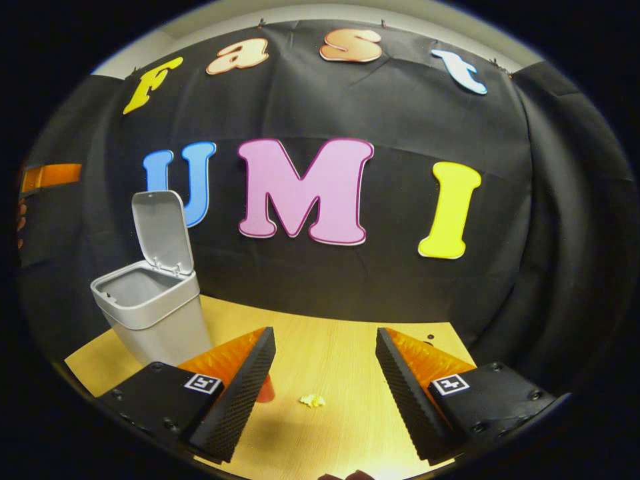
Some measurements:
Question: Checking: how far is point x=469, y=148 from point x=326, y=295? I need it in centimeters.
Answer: About 63.3 cm apart.

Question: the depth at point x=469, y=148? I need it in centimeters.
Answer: About 42.4 cm.

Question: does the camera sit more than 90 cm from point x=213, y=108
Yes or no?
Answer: no

